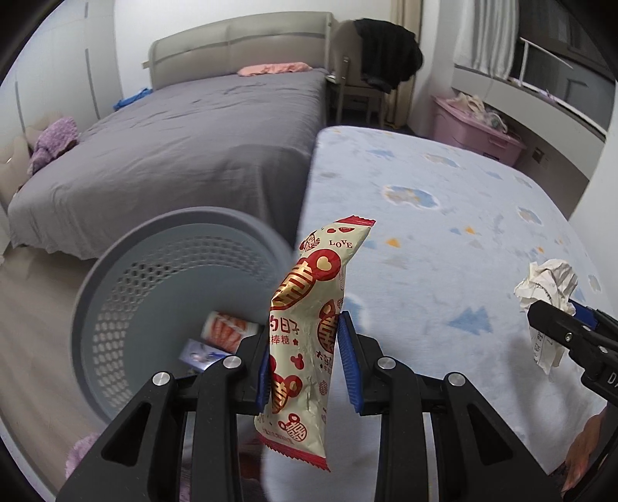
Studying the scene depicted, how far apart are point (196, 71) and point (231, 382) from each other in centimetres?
256.7

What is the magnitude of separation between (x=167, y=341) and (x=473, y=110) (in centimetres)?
160.8

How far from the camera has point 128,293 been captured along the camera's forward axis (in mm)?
244

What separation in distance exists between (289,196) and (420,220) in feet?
0.69

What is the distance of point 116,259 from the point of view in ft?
0.72

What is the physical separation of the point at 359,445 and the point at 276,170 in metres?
0.36

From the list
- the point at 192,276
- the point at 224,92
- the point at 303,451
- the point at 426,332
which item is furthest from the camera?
the point at 224,92

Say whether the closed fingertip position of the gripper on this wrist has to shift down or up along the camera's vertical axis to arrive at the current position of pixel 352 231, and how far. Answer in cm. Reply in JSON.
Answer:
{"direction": "up", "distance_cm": 4.8}

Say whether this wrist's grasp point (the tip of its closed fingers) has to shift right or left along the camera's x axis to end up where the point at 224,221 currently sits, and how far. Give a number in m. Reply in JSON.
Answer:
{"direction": "left", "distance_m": 0.093}

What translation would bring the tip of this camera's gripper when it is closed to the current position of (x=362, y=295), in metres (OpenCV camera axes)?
(0.047, -0.002, 0.076)

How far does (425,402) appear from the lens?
0.202 ft

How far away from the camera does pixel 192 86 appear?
1.25 metres

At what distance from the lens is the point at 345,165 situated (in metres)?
0.36

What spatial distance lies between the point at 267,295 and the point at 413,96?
82.02 inches

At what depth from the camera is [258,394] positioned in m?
0.07

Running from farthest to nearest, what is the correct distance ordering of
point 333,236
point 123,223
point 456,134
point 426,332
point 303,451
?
point 456,134 → point 123,223 → point 426,332 → point 333,236 → point 303,451

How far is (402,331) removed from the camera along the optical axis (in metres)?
0.18

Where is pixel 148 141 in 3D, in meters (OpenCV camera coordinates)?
(-0.374, -0.271, 0.404)

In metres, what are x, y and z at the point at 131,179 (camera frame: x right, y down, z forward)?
(-0.350, -0.155, 0.349)

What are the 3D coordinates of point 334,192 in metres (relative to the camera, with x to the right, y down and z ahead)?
(0.033, -0.089, 0.309)

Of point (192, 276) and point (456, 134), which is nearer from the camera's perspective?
point (192, 276)

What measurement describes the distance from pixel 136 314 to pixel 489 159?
0.84 meters

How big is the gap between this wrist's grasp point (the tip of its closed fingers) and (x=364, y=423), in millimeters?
90

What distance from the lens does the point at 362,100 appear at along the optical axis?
162.3 cm

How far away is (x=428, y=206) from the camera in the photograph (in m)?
0.30

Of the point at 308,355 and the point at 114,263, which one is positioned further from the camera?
the point at 114,263

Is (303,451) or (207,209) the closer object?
(303,451)
